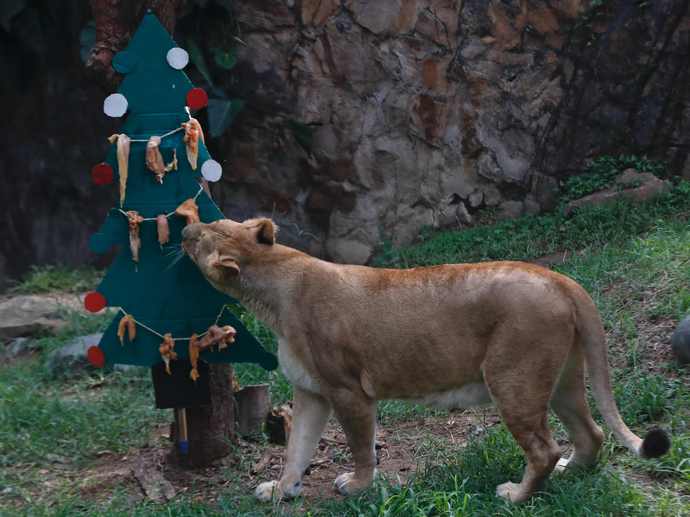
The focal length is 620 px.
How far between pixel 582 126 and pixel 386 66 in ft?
7.91

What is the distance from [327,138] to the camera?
7.80m

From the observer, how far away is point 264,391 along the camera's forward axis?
15.5 feet

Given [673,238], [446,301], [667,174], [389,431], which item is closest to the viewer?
[446,301]

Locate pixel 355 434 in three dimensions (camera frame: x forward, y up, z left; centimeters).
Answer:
(364, -104, -6)

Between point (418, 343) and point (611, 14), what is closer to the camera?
point (418, 343)

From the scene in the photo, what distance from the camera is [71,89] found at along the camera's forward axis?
900 centimetres

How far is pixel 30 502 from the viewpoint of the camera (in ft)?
12.5

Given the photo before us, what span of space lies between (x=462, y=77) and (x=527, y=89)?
2.55 ft

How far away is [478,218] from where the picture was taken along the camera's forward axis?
736 centimetres

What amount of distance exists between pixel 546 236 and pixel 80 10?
7.10m

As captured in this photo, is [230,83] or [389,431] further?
[230,83]

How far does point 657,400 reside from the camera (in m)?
3.96

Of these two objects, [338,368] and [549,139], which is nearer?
[338,368]

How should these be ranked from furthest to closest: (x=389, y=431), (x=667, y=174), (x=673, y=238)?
(x=667, y=174), (x=673, y=238), (x=389, y=431)

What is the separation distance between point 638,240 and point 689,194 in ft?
3.80

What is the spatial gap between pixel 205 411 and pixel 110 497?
2.58ft

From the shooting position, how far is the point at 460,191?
293 inches

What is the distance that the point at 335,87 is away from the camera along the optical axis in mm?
7684

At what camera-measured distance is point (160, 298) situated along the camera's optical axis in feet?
12.5

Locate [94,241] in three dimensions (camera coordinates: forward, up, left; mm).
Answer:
(3662, 101, 1487)

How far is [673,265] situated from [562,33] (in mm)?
3321

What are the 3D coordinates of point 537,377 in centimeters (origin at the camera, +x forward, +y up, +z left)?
(321, -62, -100)
